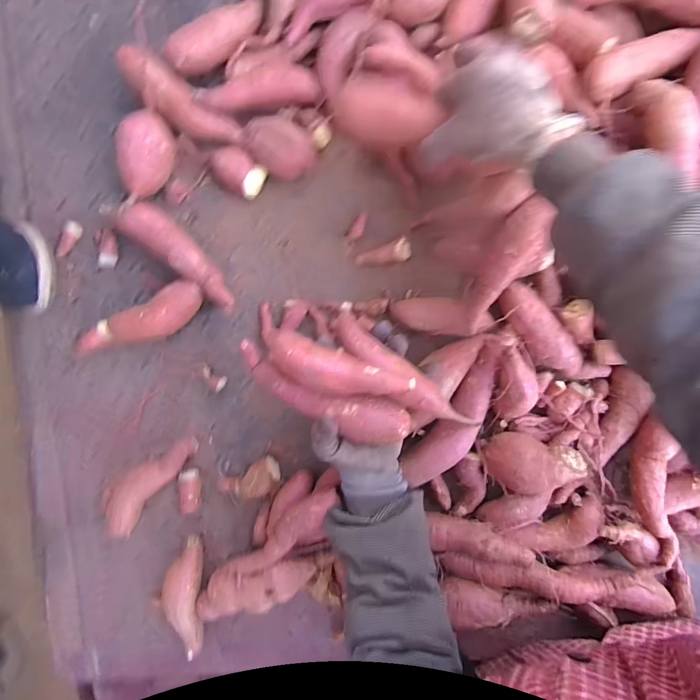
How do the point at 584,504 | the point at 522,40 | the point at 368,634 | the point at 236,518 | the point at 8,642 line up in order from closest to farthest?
the point at 368,634 → the point at 522,40 → the point at 584,504 → the point at 236,518 → the point at 8,642

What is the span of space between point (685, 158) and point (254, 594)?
653 mm

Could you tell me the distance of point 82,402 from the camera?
1.826ft

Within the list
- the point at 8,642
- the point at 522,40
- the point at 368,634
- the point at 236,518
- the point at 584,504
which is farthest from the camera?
the point at 8,642

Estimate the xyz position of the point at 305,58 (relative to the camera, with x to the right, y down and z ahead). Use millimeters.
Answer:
(-53, -348, 491)

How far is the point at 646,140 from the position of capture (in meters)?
0.417

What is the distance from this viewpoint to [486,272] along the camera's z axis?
0.440 m

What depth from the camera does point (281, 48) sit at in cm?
48.3

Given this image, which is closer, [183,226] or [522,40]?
[522,40]

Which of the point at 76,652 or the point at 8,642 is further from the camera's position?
the point at 8,642

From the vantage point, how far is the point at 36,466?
0.572m

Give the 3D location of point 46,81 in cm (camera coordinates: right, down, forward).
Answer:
(-38.7, -34.3, 52.4)

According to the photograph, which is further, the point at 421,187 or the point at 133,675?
the point at 133,675

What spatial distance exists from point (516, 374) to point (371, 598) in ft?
0.893

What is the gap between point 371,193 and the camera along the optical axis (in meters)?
0.514

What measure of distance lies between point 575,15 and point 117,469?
2.508 feet

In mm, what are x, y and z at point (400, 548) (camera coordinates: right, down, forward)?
(50, 194, 399)

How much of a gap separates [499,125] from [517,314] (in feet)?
0.683

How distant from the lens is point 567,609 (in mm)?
514

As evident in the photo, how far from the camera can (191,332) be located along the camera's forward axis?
1.761ft

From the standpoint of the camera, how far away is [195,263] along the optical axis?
48.2 centimetres

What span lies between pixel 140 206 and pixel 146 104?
11.4cm

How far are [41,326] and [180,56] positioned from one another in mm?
378
